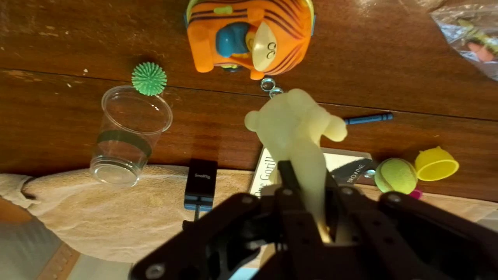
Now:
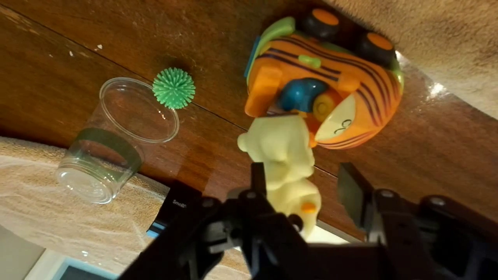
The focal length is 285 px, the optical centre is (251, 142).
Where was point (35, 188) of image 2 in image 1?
[94, 210]
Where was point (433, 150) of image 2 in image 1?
[375, 43]
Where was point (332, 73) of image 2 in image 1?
[242, 12]
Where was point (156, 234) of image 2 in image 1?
[192, 205]
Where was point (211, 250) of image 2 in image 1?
on the gripper
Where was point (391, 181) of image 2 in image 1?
[358, 86]
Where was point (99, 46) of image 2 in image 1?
[85, 70]
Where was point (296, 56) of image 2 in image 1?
[212, 11]
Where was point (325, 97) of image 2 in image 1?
[250, 34]
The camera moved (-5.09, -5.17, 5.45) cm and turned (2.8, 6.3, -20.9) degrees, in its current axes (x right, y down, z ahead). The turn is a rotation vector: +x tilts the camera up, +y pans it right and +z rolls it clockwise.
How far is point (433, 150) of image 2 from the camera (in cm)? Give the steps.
In image 1: (375, 43)
Lens distortion: small
With the camera's turn undone = (375, 43) rotated by (-2.8, -6.3, 20.9) degrees = (361, 104)
Shift in x = 361 - 433 = -72 px
Pixels from centre = 361 - 251 = 110 px
Depth = (focal length × move right - pixels from centre × move ahead) / shift = (285 × (-5.09) - 110 × 5.45) / (-72) = (-1450.65 - 599.5) / (-72) = -2050.15 / (-72) = 28.5 cm
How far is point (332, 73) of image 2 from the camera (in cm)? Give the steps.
In image 1: (242, 12)
Lens distortion: small
With the camera's turn undone = (242, 12) rotated by (-2.8, -6.3, 20.9) degrees = (255, 28)
Shift in x = 255 - 332 = -77 px
Pixels from centre = 255 - 251 = 4 px
Depth = (focal length × move right - pixels from centre × move ahead) / shift = (285 × (-5.09) - 4 × 5.45) / (-77) = (-1450.65 - 21.8) / (-77) = -1472.45 / (-77) = 19.1 cm
